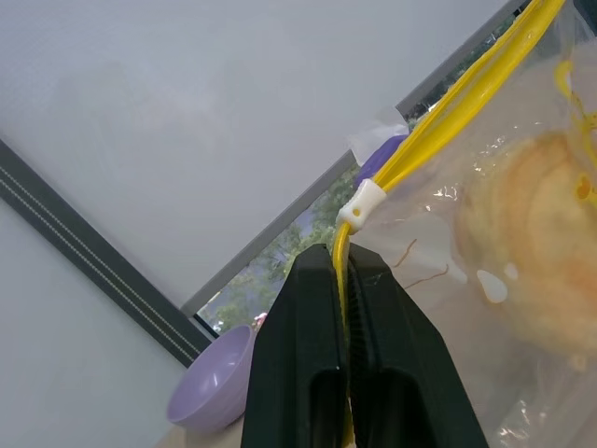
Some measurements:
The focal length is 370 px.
the white slider at (361, 203) vs the spot at (208, 329) farther - the spot at (208, 329)
the spot at (47, 108) depth - 61.0 centimetres
more distant: the spot at (335, 258) or the spot at (190, 289) - the spot at (190, 289)
